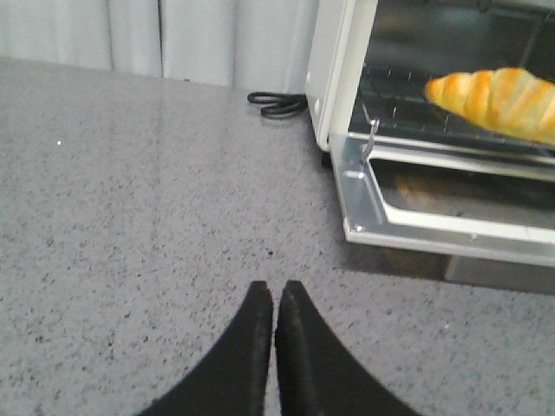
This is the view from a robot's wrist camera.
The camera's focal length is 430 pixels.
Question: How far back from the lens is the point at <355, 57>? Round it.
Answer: About 0.38 meters.

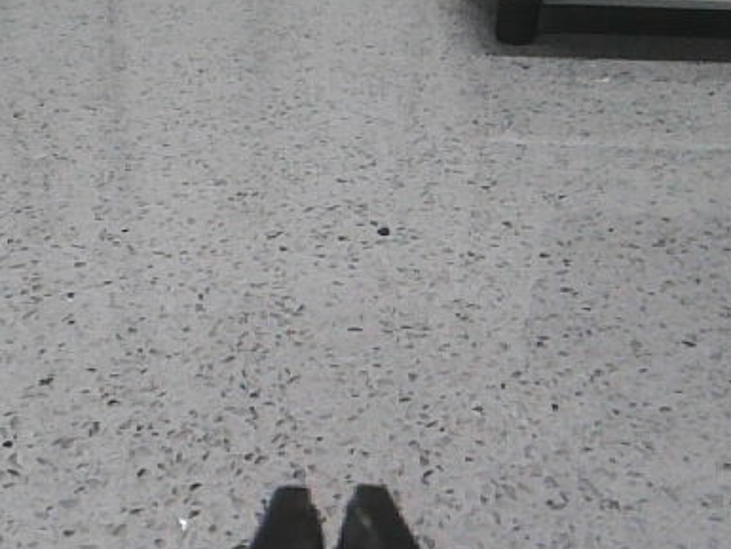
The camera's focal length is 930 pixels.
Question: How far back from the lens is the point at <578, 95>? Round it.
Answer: About 0.35 meters.

